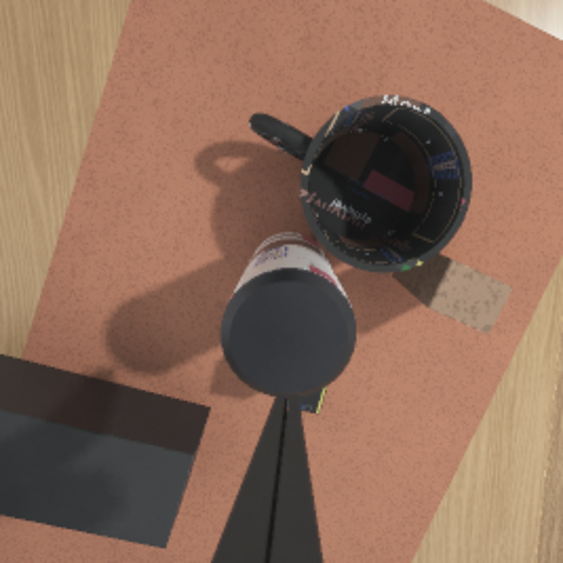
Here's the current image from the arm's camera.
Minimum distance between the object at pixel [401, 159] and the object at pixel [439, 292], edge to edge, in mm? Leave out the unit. 7
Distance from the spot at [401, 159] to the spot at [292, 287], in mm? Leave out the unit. 159
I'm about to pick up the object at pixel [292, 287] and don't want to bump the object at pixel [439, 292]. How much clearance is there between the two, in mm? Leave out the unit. 45
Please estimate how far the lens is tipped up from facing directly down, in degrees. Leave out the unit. 13
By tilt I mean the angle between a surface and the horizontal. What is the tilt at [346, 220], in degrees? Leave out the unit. 1
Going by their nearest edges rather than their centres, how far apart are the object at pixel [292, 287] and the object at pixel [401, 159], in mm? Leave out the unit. 5
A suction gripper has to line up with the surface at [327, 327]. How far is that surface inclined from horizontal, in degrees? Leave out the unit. 0
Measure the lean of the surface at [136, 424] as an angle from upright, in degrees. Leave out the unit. 0
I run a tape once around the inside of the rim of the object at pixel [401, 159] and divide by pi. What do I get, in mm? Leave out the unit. 78
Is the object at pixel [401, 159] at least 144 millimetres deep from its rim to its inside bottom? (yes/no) no
